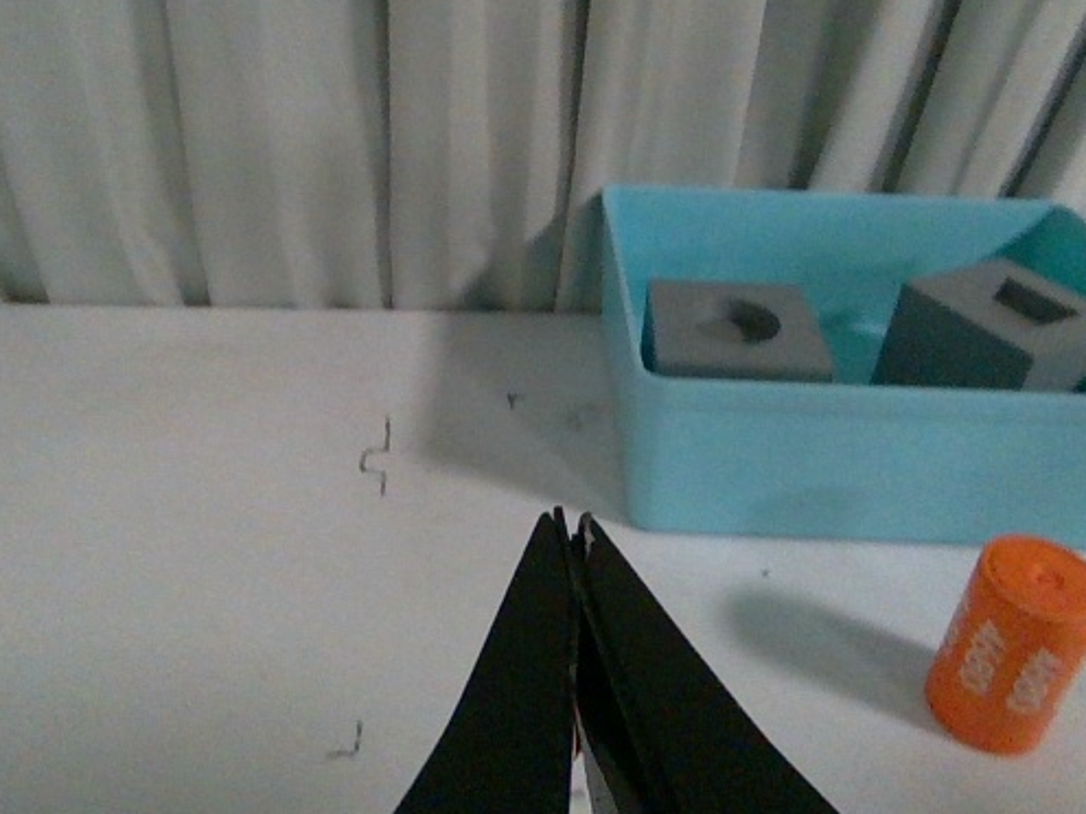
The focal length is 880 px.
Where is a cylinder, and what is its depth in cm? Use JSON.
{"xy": [1019, 644], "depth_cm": 32.4}
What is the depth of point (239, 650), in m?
0.399
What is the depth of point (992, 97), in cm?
56.0
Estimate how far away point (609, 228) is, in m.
0.532
